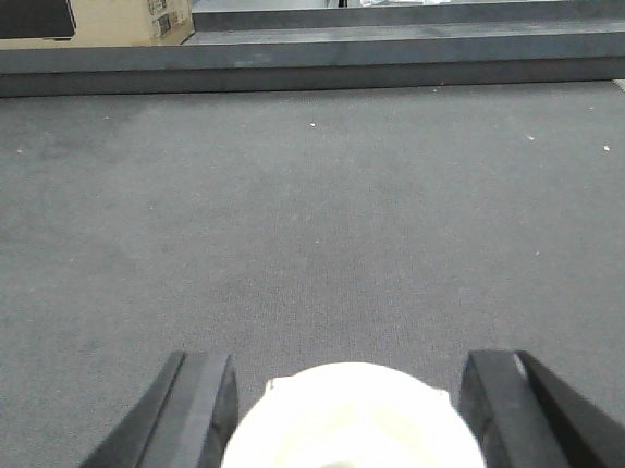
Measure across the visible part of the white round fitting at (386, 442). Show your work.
Physical size ≈ 4.1 cm
Endpoints: (229, 442), (476, 442)
Size in the image = 476 - 229 = 247 px
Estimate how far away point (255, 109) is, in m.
0.832
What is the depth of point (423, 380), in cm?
41.9
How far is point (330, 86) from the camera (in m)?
0.919
